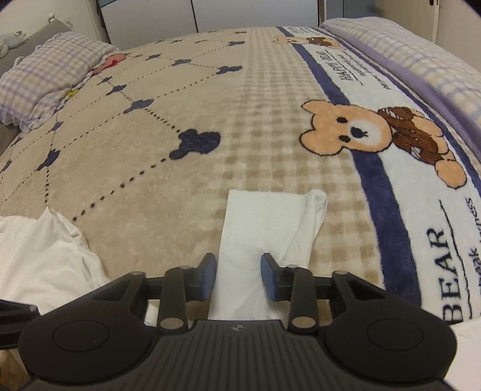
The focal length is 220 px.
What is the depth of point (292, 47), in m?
0.531
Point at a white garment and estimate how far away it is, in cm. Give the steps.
Pixel: (281, 224)
Edge pixels: (220, 247), (309, 261)
Size in the image = √((309 - 220)² + (261 - 247)²) = 90 px
True size ≈ 6.8 cm
Distance from the camera = focal length · true size / size in the image = 220 · 6.8 / 90 = 16.6 cm
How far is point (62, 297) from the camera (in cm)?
14.4
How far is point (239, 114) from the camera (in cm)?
28.8
